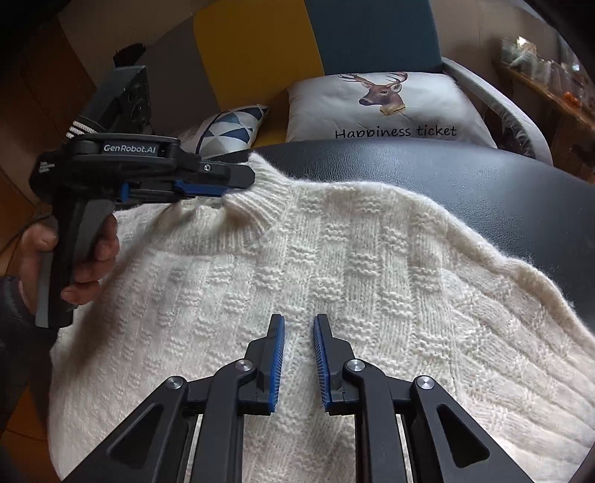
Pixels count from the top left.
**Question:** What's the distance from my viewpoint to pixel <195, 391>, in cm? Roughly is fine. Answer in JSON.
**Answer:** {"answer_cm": 7}

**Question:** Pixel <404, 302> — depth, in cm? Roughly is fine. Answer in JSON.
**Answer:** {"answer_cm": 11}

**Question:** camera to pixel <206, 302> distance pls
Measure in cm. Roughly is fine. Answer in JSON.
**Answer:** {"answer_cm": 14}

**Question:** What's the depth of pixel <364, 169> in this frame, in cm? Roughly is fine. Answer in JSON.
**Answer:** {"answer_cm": 19}

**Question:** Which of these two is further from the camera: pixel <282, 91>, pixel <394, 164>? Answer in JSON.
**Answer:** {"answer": "pixel <282, 91>"}

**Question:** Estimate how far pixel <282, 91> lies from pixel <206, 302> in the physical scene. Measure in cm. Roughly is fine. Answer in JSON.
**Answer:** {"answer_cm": 71}

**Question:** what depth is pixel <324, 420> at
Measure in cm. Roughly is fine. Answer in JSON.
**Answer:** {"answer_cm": 9}

